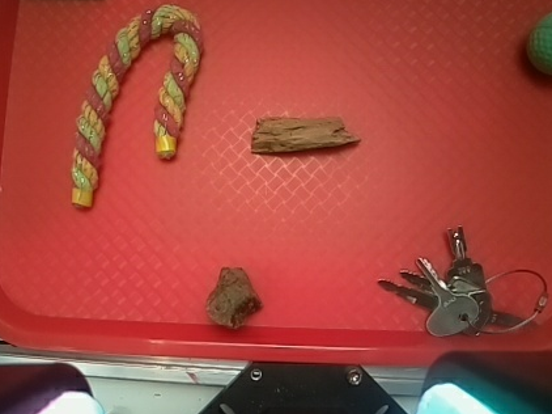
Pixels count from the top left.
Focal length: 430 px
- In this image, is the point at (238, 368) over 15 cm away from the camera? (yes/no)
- yes
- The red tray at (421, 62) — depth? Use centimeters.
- 30.9 cm
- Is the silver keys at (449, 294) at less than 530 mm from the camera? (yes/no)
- yes
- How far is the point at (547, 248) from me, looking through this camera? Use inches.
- 11.5 in
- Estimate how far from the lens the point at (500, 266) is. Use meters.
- 0.289 m
